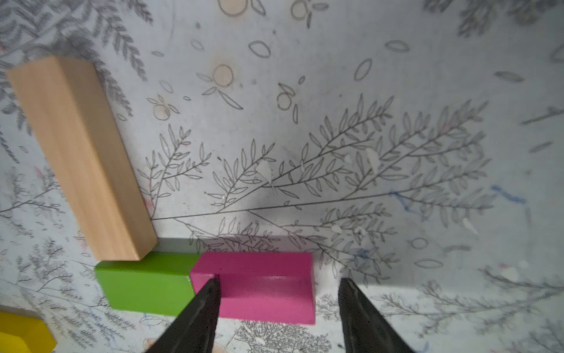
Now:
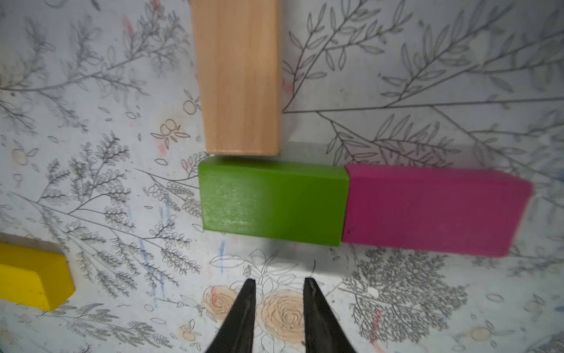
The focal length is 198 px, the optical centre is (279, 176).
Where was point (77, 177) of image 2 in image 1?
[36, 267]
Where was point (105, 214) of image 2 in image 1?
[60, 290]
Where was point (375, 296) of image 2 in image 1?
[263, 343]
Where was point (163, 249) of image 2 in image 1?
[106, 313]
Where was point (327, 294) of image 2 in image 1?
[227, 343]
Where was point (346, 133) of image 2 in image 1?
[198, 230]
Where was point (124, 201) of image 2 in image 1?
[70, 281]
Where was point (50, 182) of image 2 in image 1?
[20, 270]
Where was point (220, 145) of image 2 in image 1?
[102, 256]
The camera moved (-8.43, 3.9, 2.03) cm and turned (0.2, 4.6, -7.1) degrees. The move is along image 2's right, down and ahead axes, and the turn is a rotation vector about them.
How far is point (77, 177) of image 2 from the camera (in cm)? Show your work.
Match in image 1: (36, 267)
Lens distortion: small, but non-square pixels can throw off triangulation
Depth ≈ 10.9 cm
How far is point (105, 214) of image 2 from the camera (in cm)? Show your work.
Match in image 1: (60, 290)
Lens distortion: small, but non-square pixels can throw off triangulation
Depth ≈ 11.4 cm
